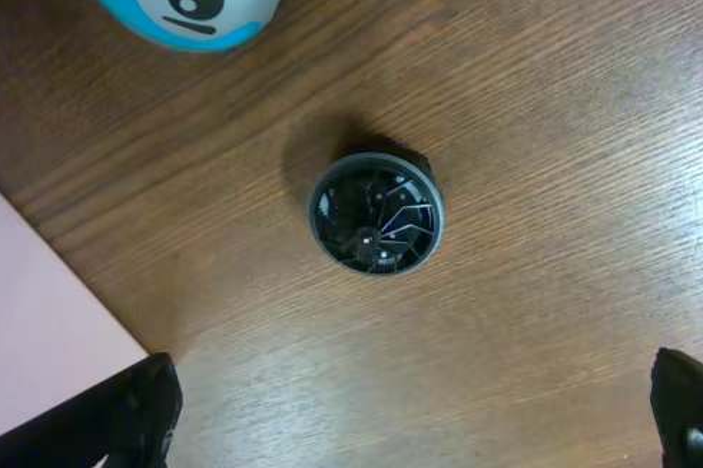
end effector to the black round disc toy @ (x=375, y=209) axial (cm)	9
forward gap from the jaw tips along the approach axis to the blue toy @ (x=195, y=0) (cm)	6
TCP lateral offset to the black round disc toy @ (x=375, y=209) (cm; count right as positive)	-1
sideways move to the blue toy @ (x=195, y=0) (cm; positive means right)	-5
